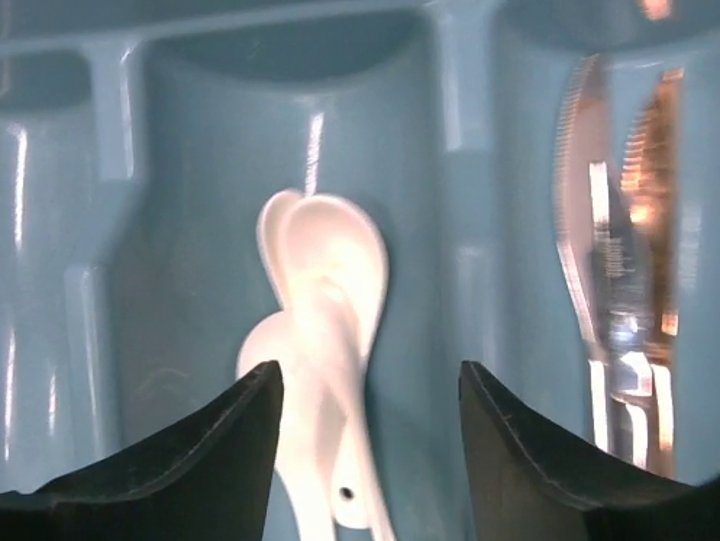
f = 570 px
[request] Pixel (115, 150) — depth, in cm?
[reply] The camera is 20.4 cm from pixel (115, 150).
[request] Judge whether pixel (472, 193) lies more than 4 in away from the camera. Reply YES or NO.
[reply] YES.
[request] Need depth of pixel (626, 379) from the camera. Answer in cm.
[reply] 21.3 cm or so.
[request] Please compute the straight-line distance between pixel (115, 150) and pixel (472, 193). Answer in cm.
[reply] Just about 12.5 cm.
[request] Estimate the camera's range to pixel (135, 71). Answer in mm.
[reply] The depth is 207 mm.
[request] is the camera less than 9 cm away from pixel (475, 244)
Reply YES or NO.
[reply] NO.
